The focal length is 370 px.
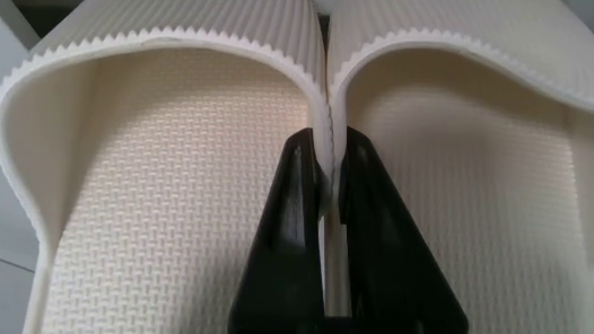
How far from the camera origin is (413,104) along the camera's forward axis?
7.71 inches

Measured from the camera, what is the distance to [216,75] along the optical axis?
20.8cm

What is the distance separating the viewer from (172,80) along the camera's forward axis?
0.202 meters

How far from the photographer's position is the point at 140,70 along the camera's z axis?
0.200m
